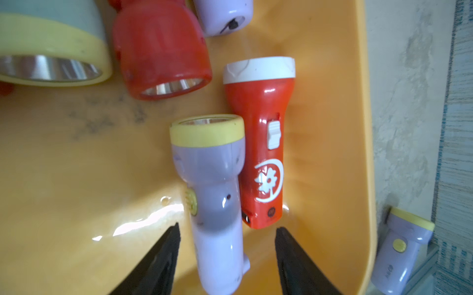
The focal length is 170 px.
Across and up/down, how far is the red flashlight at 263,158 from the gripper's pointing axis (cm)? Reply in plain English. Shift 2.3 cm right and 2.8 cm up.
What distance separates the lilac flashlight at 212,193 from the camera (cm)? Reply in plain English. 9.7 cm or so.
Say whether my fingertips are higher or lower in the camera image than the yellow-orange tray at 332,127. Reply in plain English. In the camera image, the fingertips appear lower than the yellow-orange tray at 332,127.
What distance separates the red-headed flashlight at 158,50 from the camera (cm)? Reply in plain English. 7.3 cm or so.
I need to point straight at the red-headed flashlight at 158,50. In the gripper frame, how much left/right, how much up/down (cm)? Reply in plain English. It's 3.1 cm left and 8.9 cm up.
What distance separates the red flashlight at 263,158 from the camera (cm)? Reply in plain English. 11.4 cm or so.
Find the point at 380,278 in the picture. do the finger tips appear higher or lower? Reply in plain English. The finger tips are higher in the picture.
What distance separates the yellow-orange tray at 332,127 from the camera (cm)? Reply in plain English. 10.8 cm or so.
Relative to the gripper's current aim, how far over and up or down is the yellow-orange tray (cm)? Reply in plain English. That's 6.7 cm right and 4.8 cm up.
